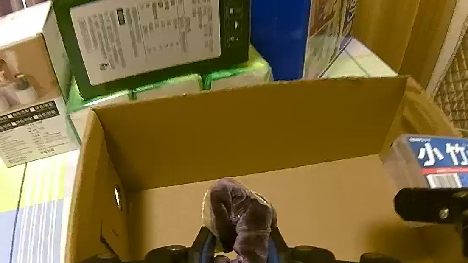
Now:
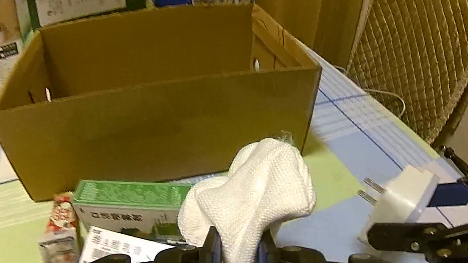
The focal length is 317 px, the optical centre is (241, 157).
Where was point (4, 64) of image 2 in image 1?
[40, 127]
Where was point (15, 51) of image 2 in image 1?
[54, 112]
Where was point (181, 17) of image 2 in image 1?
[318, 94]
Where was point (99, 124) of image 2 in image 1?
out of view
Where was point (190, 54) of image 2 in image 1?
[319, 138]
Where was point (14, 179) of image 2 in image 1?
out of view
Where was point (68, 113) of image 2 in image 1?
out of view
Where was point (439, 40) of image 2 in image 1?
out of view
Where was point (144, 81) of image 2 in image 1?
[252, 170]
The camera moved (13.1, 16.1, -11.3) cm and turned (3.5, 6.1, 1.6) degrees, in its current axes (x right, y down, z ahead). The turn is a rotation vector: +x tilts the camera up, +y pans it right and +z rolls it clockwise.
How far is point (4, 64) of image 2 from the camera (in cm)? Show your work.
In image 1: (40, 127)
Lens distortion: too large to triangulate
Estimated depth ≈ 44.4 cm
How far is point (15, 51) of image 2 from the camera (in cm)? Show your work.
In image 1: (54, 112)
Lens distortion: too large to triangulate
Estimated depth ≈ 44.2 cm
